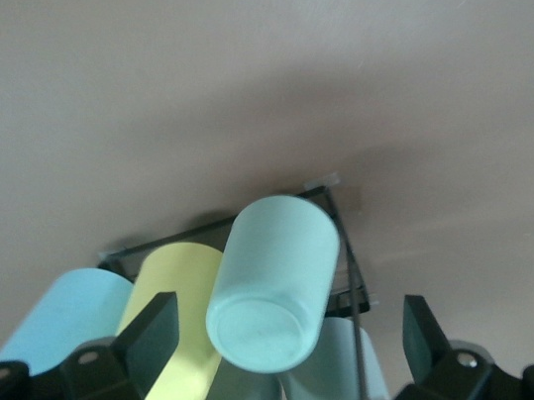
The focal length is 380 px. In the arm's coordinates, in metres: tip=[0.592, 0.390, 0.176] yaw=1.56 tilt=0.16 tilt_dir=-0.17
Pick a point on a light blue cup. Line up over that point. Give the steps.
Light blue cup: pixel (271, 288)
Spot straight below the gripper: (301, 245)
Offset right in the picture ~ -0.013 m
Offset up in the picture ~ -0.008 m
Picture right, in the arm's axes = (cos(yaw), sin(yaw)) = (cos(1.56), sin(1.56)) = (0.011, 1.000)
Picture up, in the arm's axes = (-sin(yaw), cos(yaw)) = (-1.000, 0.011)
Move = offset right * picture right + offset up * picture up = -0.013 * (0.011, 1.000) + (-0.008) * (-1.000, 0.011) = (0.008, -0.013) m
Goal = tip + move = (0.592, 0.390) + (0.008, -0.013) = (0.600, 0.377) m
Length of the move = sqrt(0.008**2 + (-0.013)**2) = 0.015 m
Lined up already (within 0.02 m)? 0.015 < 0.02, so yes
